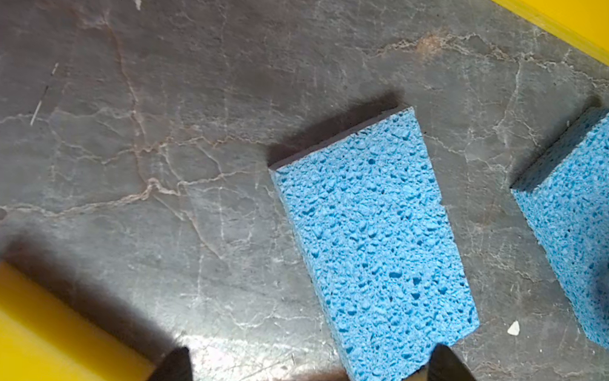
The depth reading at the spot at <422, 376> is 23.7 centimeters.
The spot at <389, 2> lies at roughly 19.8 centimeters from the camera.
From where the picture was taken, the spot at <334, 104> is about 19.9 centimeters away.
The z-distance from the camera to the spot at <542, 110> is 24.1 centimeters.
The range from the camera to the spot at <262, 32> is 18.2 centimeters.
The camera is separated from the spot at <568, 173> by 23.4 centimeters.
